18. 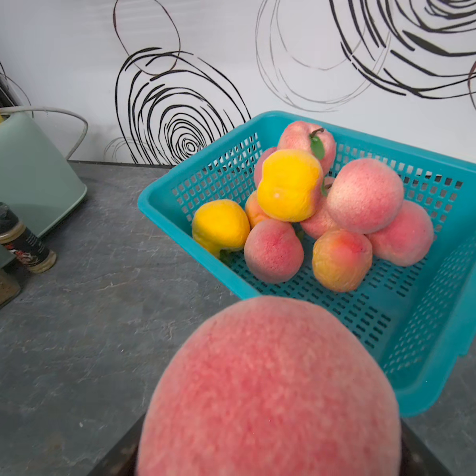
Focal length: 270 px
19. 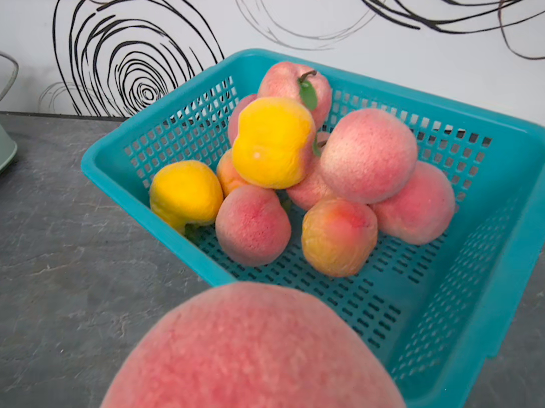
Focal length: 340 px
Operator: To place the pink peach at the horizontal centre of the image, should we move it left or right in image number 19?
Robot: left
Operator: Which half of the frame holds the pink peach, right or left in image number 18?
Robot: right
